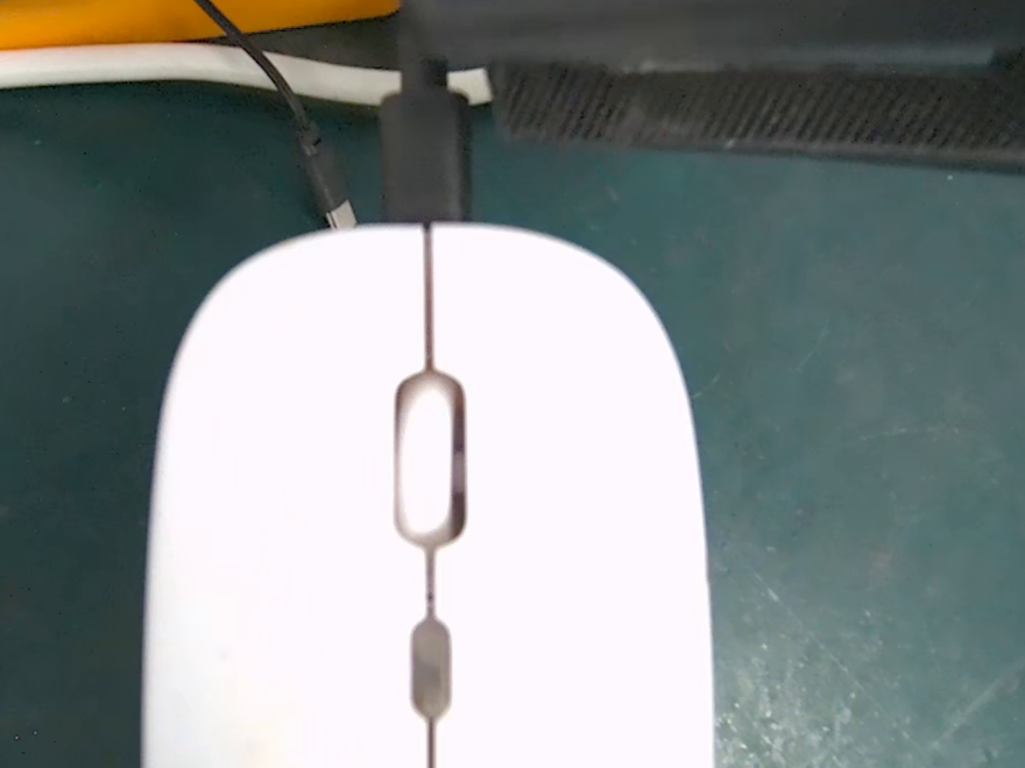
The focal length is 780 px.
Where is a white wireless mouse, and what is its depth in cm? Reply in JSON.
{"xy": [431, 673], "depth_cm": 7.6}
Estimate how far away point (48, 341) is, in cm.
17.2
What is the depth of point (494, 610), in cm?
7.7
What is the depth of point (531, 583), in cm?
7.8
